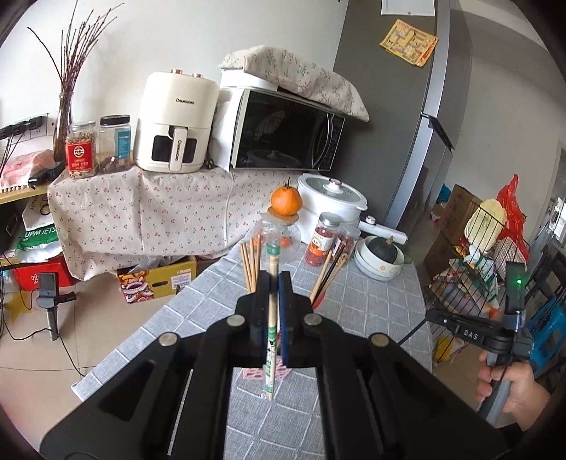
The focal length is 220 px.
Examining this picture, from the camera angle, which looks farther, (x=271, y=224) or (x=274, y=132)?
(x=274, y=132)

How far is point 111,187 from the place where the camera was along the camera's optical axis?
0.46 metres

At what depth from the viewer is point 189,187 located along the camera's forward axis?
1.995 feet

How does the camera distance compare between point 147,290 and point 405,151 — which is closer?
point 147,290

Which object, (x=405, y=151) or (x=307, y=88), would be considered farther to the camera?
(x=405, y=151)

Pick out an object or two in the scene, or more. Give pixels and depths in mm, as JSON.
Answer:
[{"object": "pink perforated utensil holder", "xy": [253, 374], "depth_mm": 280}]

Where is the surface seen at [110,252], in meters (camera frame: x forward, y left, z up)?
(0.509, 0.484, -0.087)

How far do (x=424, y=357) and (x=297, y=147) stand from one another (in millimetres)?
758

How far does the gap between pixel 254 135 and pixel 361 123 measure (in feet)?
1.92

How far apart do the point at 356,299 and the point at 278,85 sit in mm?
610

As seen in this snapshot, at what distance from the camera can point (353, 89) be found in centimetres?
68.7

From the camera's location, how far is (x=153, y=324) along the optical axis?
32.7 centimetres

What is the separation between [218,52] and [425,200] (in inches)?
50.96

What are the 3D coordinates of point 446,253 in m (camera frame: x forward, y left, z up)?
(0.984, -1.037, -0.185)

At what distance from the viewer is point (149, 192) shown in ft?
1.79

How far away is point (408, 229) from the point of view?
41.38 inches

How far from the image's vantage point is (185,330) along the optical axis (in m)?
0.34

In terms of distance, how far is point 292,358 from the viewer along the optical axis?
0.07 metres
